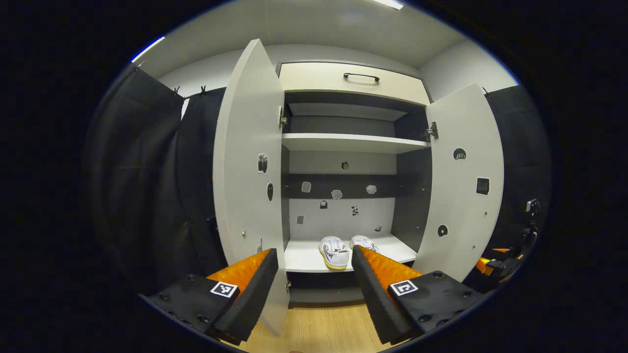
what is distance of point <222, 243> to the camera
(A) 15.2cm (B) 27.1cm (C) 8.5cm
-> A
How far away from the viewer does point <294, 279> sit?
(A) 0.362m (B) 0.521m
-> B
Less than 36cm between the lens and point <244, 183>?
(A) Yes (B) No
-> A
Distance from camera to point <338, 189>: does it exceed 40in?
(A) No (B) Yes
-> A
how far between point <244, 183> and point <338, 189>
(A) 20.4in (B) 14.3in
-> A
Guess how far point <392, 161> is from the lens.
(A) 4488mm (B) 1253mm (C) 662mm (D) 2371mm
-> C
